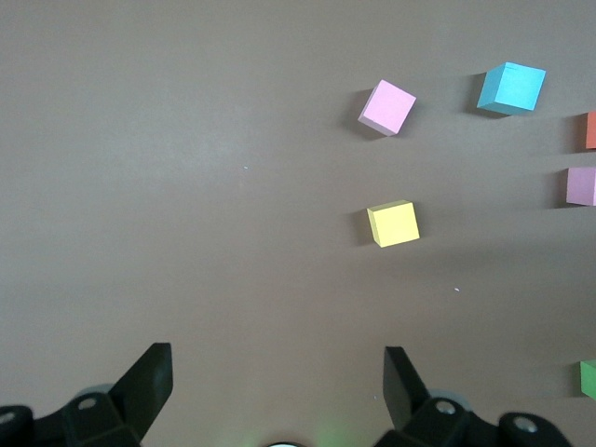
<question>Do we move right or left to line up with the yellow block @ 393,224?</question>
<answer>right</answer>
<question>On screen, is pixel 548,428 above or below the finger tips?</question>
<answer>below</answer>
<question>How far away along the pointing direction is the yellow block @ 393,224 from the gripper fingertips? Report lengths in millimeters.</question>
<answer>417</answer>
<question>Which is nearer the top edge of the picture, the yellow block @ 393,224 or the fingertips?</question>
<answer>the yellow block @ 393,224</answer>
